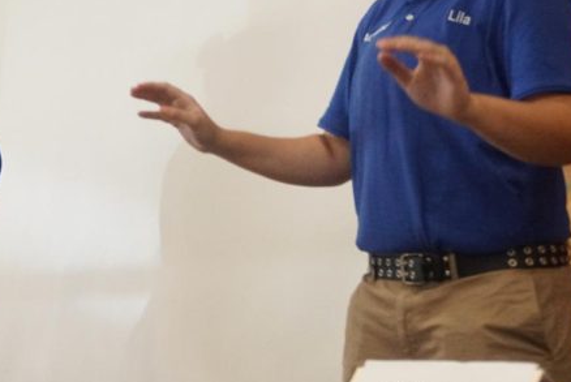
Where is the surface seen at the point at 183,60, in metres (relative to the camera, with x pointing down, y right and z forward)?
(-0.36, -0.28, 3.07)

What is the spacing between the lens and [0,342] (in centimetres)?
352

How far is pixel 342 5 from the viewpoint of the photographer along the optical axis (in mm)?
2680

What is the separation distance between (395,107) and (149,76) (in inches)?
66.0

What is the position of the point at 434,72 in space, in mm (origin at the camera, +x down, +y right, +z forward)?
(-129, 161, 1241)

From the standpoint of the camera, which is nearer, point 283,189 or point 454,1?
point 454,1

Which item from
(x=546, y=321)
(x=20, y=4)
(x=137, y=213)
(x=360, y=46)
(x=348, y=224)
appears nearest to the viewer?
(x=546, y=321)

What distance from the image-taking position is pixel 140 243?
3081 mm

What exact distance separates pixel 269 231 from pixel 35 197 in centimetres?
105

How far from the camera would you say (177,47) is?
309 cm

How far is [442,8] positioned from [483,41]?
9 cm

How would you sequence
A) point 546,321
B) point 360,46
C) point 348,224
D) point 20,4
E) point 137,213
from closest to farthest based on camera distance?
point 546,321 → point 360,46 → point 348,224 → point 137,213 → point 20,4

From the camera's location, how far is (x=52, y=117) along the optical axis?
347cm

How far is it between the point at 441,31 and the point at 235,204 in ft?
4.39

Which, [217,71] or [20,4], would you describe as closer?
[217,71]

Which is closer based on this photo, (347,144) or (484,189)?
(484,189)

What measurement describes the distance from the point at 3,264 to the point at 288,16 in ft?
4.49

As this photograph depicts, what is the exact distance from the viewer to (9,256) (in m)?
3.55

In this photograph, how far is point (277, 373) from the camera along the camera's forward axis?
2639 millimetres

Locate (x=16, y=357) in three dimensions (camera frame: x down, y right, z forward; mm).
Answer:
(518, -832, 3441)

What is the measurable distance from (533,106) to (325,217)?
127 cm

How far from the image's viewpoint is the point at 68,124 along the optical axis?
3.40 metres

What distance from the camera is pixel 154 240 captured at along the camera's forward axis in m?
3.04
